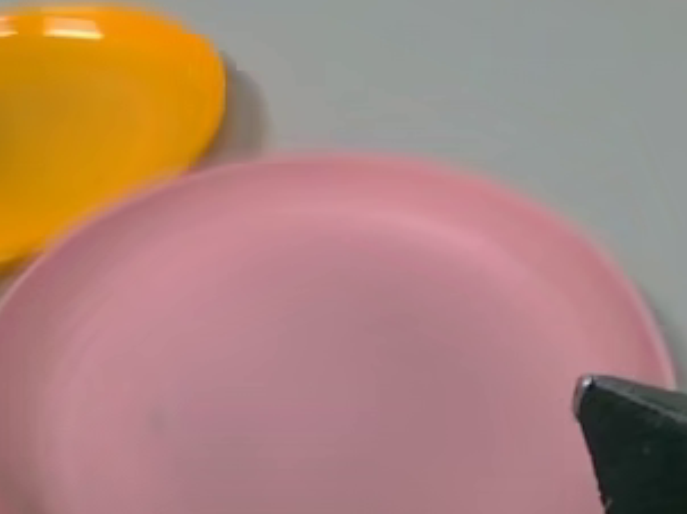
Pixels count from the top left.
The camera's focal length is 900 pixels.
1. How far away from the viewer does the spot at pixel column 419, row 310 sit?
28.1 cm
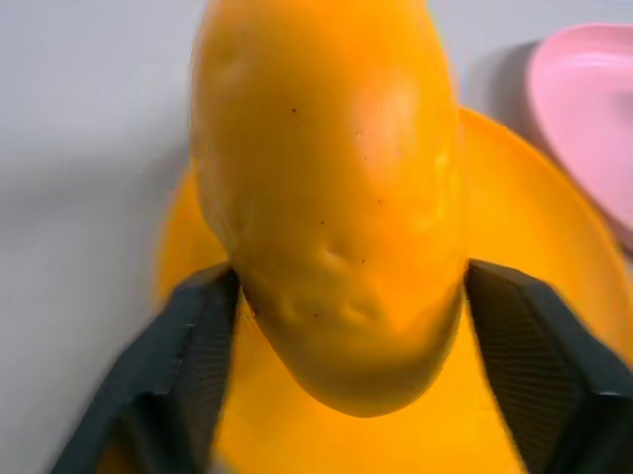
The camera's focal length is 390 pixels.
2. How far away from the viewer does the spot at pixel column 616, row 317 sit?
16.8 cm
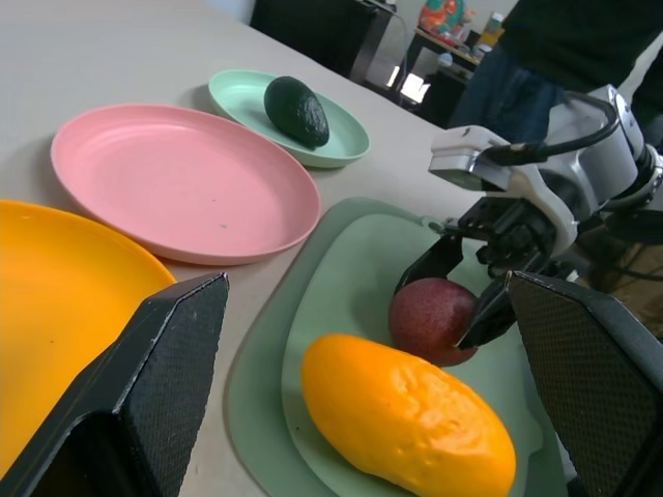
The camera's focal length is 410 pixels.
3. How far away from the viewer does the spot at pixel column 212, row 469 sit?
17.4 cm
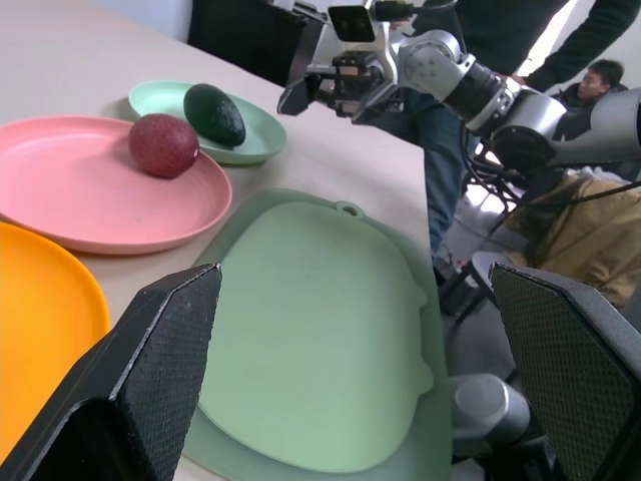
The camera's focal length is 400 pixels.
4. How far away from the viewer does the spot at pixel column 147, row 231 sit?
30.3 cm
